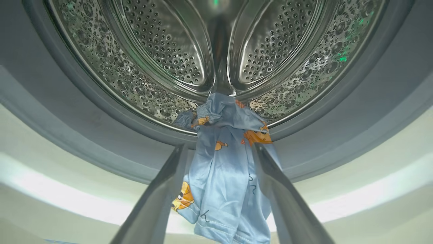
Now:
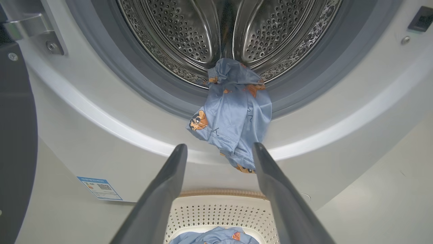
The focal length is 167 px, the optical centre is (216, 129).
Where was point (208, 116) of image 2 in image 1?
[194, 189]
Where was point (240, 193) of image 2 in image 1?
out of view
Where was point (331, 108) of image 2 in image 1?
[366, 173]
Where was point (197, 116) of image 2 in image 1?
[179, 190]
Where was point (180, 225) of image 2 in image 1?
out of view
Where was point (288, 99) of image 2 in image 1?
[307, 166]
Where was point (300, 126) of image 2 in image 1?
[321, 192]
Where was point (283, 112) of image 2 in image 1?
[300, 180]
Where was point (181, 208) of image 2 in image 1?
out of view
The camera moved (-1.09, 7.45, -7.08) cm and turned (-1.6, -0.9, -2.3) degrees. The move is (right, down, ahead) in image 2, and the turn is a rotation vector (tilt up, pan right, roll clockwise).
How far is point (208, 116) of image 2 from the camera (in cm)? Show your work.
In image 1: (194, 189)
Lens distortion: small
Corrected for the turn = (194, 189) rotated by (1.6, 0.9, 2.3) degrees = (195, 183)
Disparity in y = 183 - 116 = 67 px
Pixels from centre = 183 - 129 = 54 px
Depth = (focal length * move down - pixels from centre * move ahead) / disparity = (167 * 7.45 - 54 * (-7.08)) / 67 = (1244.15 - (-382.32)) / 67 = 1626.47 / 67 = 24.3 cm
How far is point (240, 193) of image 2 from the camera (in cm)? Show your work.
In image 1: out of view, so can't triangulate
Depth: about 33.5 cm
